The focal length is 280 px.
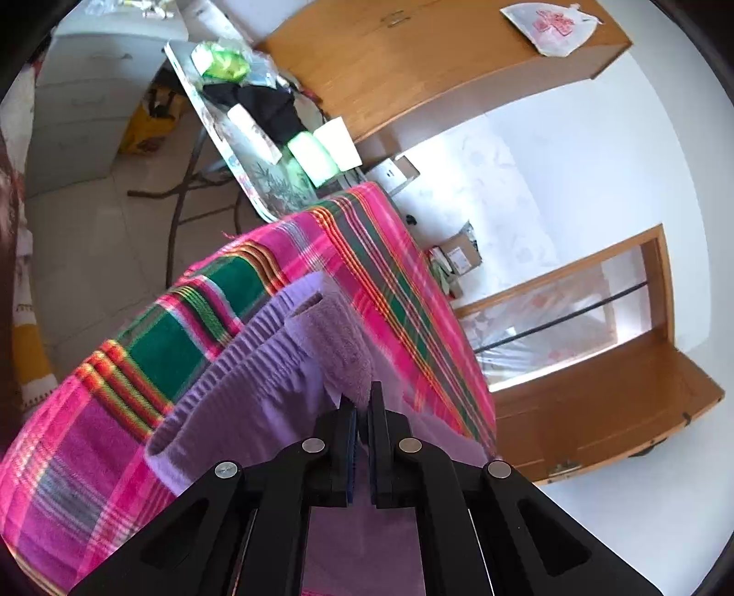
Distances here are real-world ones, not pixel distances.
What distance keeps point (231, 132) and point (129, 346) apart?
47.7 centimetres

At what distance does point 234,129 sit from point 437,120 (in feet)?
3.299

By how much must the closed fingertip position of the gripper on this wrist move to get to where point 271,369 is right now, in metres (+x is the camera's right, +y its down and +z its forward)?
(-0.060, 0.000, 0.042)

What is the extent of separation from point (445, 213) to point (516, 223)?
1.320ft

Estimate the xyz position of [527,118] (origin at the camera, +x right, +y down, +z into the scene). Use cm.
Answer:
(86.7, -105.1, 105.9)

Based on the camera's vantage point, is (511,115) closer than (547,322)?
Yes

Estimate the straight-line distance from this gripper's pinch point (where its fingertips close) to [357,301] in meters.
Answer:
0.200

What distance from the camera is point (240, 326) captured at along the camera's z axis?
183 mm

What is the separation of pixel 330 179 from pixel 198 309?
52.6cm

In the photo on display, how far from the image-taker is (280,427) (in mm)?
161

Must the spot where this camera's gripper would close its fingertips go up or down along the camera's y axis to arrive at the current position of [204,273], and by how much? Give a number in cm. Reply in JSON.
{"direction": "up", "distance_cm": 6.3}

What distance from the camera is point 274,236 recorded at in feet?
0.788

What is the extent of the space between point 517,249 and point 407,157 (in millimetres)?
793

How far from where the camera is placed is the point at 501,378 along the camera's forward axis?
2.003 meters

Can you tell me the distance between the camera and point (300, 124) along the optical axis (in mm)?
590

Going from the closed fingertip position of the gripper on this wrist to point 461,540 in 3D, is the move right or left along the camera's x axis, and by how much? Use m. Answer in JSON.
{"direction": "right", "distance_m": 0.021}

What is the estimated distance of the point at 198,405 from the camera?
12.6 centimetres

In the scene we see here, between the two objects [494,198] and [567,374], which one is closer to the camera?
[494,198]

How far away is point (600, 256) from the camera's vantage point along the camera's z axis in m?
1.188

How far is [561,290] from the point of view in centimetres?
158.9

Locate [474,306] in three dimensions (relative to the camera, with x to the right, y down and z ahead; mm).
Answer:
(641, -53, 1594)

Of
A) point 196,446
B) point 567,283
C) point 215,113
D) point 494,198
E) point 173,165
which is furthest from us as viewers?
point 567,283

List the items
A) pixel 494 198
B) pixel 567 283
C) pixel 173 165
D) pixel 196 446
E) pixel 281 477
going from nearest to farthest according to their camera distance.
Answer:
pixel 281 477 < pixel 196 446 < pixel 173 165 < pixel 494 198 < pixel 567 283

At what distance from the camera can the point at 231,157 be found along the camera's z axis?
397mm

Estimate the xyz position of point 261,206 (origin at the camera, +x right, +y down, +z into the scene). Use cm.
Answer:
(-17.5, -18.3, 43.0)

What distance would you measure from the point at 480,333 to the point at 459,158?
1200mm

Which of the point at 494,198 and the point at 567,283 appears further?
the point at 567,283
